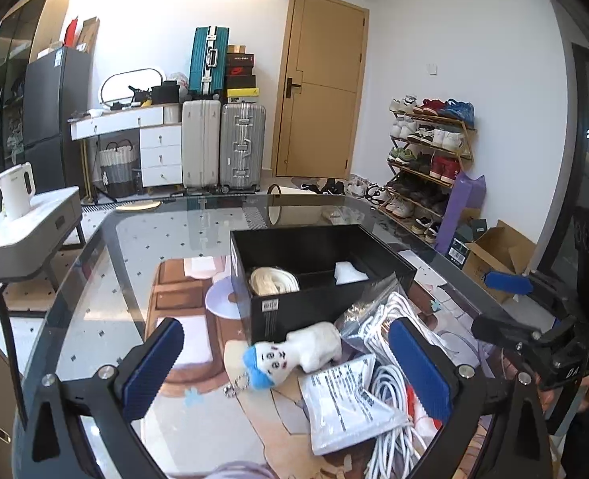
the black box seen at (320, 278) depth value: 0.328 m.
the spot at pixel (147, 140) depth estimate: 1.515 m.
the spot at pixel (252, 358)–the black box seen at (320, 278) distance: 0.177 m.
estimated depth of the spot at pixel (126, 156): 1.528 m.
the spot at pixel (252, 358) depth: 0.168 m.
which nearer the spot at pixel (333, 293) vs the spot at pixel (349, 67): The spot at pixel (333, 293).
